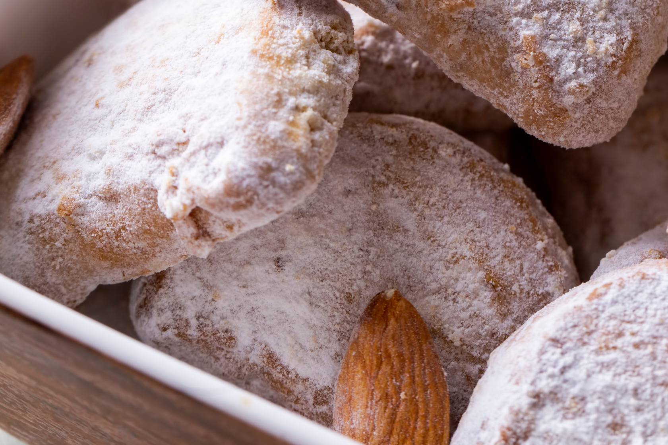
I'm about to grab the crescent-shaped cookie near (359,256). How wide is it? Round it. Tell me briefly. 4 cm
